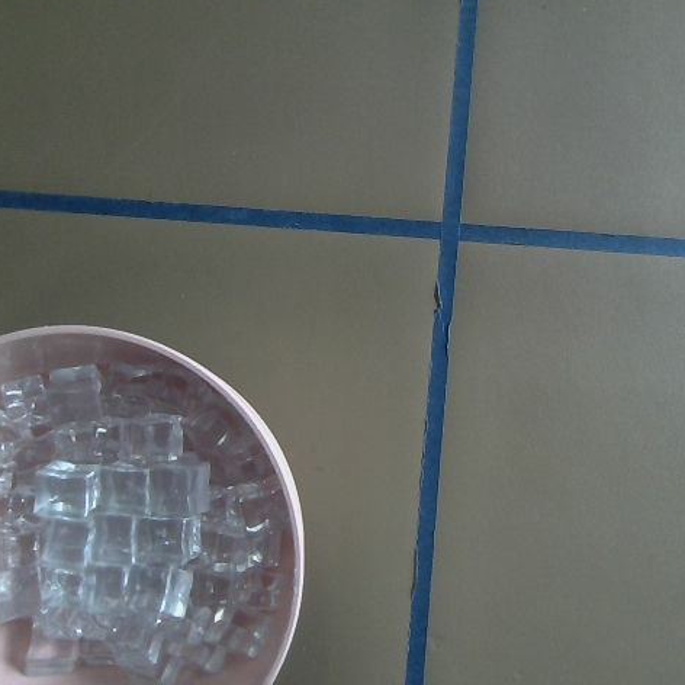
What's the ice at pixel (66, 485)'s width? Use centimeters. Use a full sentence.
The true width of the ice at pixel (66, 485) is 2.9 cm.
